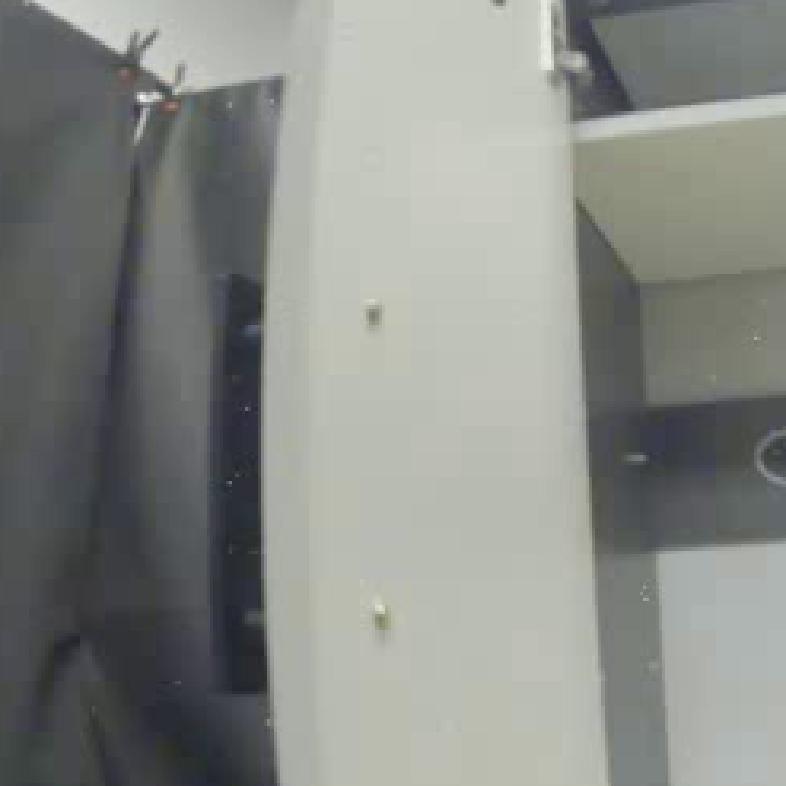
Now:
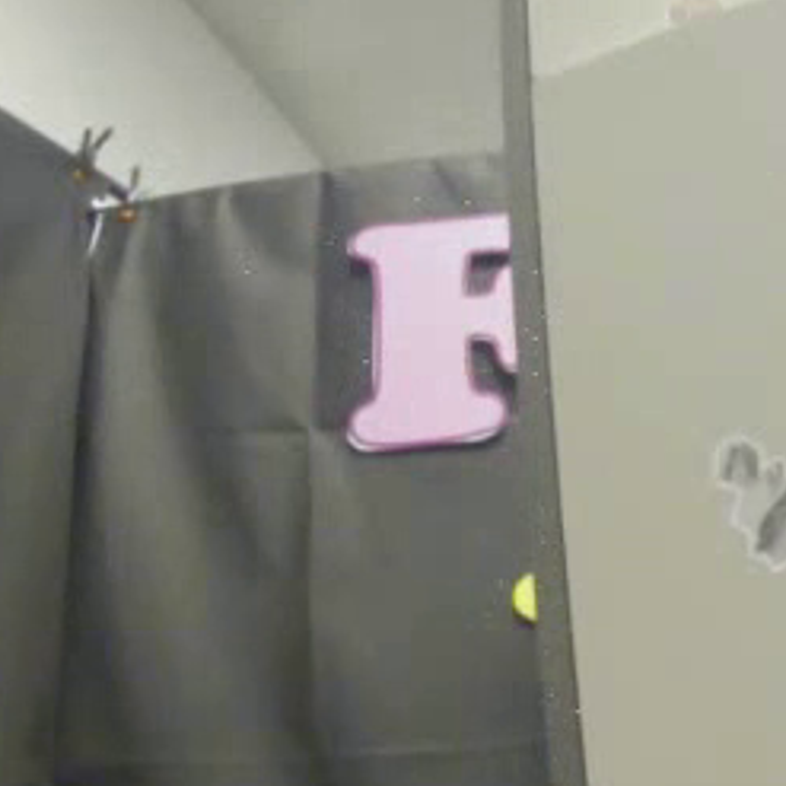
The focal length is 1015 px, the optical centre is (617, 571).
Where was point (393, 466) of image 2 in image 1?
hidden
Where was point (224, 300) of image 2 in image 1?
[260, 182]
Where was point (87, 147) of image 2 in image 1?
[134, 47]
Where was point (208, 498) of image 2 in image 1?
[238, 365]
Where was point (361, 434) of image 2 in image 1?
hidden
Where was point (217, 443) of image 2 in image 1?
[249, 315]
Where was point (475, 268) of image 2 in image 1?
hidden
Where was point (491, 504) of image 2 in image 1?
hidden
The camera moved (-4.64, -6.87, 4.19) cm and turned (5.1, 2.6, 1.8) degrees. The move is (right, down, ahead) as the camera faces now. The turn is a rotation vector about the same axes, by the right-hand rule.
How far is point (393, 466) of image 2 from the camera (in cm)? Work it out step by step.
Match in image 1: hidden, so can't triangulate
Estimated depth ≈ 112.3 cm
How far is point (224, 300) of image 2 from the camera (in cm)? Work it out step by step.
Match in image 1: (260, 182)
Lens distortion: too large to triangulate
Estimated depth ≈ 119.0 cm
